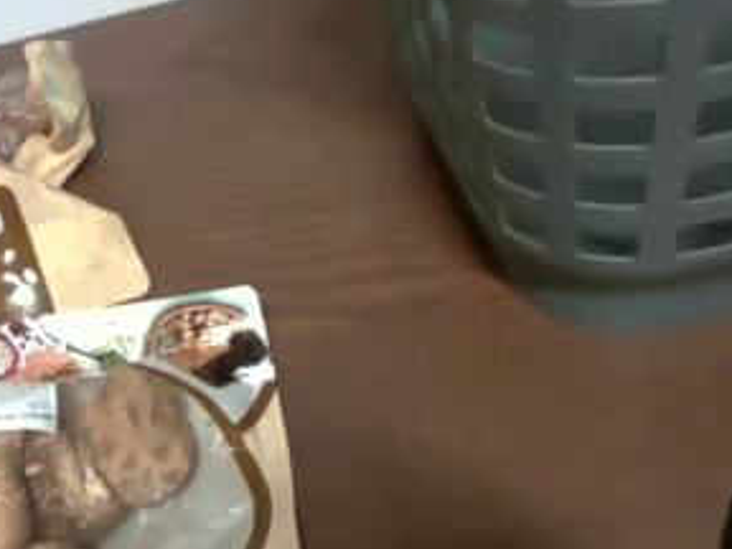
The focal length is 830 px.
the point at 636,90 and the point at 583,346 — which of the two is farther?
the point at 583,346

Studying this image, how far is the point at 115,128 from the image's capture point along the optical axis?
1.535ft

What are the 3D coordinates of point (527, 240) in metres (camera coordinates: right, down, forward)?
(0.051, -0.012, 0.286)

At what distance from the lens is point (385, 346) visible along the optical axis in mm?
323

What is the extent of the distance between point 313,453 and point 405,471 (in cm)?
3.2

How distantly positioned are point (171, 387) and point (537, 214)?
134 millimetres

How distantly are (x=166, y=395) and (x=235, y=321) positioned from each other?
1.69 inches

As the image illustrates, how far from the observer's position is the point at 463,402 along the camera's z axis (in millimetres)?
301

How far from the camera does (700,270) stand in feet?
0.933

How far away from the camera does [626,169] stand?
0.244 meters

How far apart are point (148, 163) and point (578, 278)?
240 mm

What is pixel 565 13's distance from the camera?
8.08 inches

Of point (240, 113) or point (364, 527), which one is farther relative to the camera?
point (240, 113)

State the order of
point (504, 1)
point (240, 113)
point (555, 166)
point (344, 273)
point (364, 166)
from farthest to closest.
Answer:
point (240, 113)
point (364, 166)
point (344, 273)
point (555, 166)
point (504, 1)

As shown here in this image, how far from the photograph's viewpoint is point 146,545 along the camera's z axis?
0.842ft

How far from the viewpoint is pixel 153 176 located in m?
0.427

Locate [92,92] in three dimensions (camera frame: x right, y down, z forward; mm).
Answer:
(-174, -117, 504)

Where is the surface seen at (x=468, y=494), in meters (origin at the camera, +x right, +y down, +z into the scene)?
(0.031, 0.069, 0.275)

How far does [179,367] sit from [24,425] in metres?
0.068

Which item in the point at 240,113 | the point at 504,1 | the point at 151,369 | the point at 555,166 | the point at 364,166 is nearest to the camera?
the point at 504,1

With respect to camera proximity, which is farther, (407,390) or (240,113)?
(240,113)

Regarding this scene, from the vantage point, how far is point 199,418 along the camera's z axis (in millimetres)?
288

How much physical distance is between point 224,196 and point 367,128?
0.084 m
